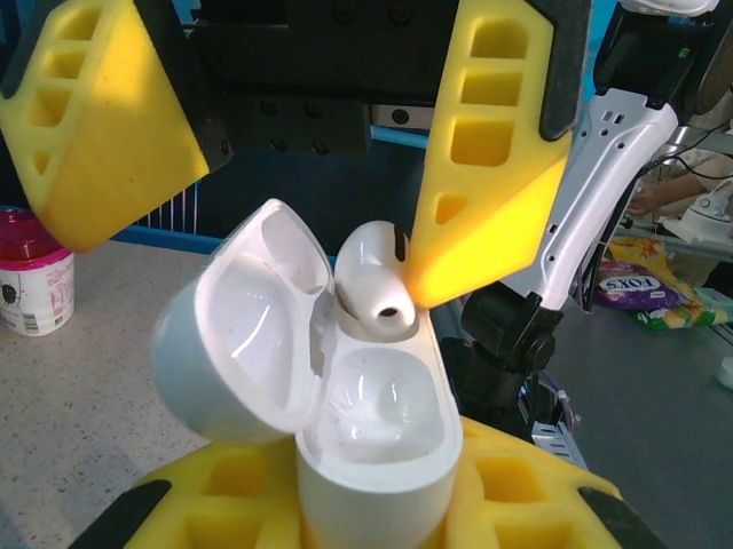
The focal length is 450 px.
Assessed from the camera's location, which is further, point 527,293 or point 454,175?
point 527,293

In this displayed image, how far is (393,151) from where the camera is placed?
0.681 metres

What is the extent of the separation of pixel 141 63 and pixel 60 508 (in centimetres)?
34.4

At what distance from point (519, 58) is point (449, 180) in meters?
0.032

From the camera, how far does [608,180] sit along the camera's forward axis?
0.375 meters

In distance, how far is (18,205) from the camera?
2.315 feet

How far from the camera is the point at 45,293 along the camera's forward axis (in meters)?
0.436

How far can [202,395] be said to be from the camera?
4.4 centimetres

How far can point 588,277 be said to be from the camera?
2.322 ft

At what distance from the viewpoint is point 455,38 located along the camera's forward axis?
0.088 m

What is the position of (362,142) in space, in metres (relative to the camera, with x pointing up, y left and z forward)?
(0.045, 0.001, 0.151)

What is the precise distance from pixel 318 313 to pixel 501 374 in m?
0.416

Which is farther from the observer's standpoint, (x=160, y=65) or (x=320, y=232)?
(x=320, y=232)

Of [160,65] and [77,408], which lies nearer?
[160,65]

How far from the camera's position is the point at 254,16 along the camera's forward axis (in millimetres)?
136

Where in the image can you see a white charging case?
[378,458]

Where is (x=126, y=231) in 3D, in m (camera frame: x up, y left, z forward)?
(0.068, 0.384, 0.709)

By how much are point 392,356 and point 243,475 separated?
3.0 centimetres
